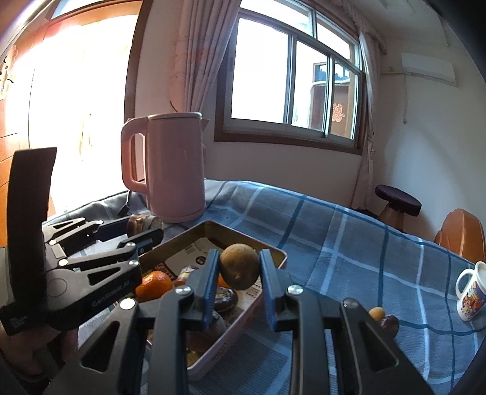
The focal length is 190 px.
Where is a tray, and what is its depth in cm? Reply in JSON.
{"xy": [220, 235], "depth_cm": 31.3}
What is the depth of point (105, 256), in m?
0.110
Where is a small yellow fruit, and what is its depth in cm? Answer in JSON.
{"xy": [377, 313], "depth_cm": 16.7}
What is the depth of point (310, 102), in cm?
143.3
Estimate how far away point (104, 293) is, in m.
0.083
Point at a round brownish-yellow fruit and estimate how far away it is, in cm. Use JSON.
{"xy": [240, 263], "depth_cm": 10.5}
